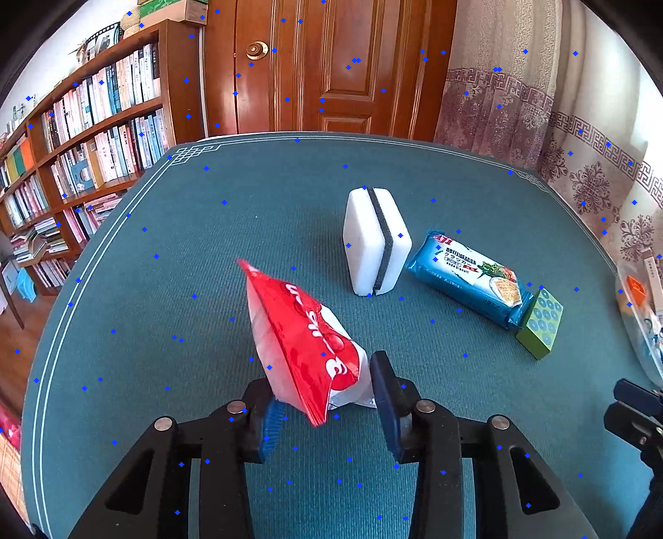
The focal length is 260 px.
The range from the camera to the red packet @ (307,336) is 8.6cm.
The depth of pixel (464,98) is 46.9cm.
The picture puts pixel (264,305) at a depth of 8.9cm.
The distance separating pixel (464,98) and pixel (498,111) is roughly 14.3cm.
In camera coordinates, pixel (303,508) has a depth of 8.4cm.
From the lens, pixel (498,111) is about 37.7cm away.
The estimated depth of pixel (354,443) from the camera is 10.7cm.
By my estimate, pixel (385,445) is 10.7cm from the camera.
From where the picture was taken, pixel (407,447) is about 6.4cm away.
